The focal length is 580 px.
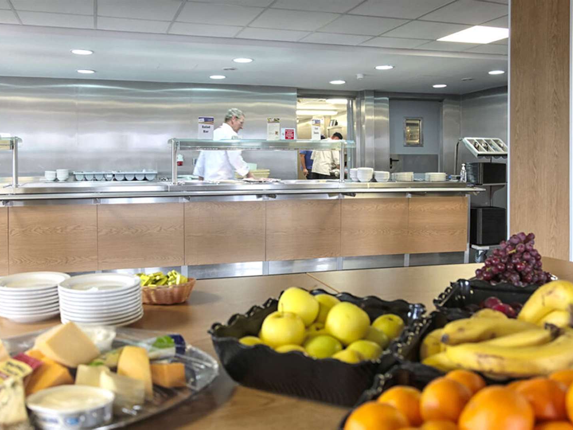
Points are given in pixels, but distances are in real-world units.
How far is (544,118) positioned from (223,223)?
2528mm

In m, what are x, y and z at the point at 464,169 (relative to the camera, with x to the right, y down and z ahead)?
(2.00, -0.51, 6.57)

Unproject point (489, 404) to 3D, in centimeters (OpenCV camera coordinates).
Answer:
(19, 18, 56)

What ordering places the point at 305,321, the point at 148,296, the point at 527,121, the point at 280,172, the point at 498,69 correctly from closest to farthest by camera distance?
the point at 305,321 → the point at 148,296 → the point at 527,121 → the point at 498,69 → the point at 280,172

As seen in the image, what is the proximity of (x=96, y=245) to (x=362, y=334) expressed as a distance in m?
3.89

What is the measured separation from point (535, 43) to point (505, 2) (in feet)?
3.21

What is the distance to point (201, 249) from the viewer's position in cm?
480

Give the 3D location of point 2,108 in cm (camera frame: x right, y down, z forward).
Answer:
(-374, -141, 773)

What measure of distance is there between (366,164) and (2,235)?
6.27 meters

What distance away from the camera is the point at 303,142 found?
15.6 feet

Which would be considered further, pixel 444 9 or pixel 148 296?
pixel 444 9

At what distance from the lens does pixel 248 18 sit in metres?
5.04

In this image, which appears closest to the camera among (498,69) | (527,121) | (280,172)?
(527,121)

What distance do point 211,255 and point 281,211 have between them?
28.0 inches

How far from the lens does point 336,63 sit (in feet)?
22.3

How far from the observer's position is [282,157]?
8977mm

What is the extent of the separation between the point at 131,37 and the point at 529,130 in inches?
144

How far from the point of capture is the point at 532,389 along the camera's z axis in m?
0.61

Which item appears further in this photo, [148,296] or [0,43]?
[0,43]

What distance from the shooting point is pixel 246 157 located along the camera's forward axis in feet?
28.9

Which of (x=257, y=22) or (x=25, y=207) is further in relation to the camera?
(x=257, y=22)

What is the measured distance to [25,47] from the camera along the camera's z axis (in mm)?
5803

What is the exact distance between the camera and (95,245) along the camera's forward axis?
4513 millimetres
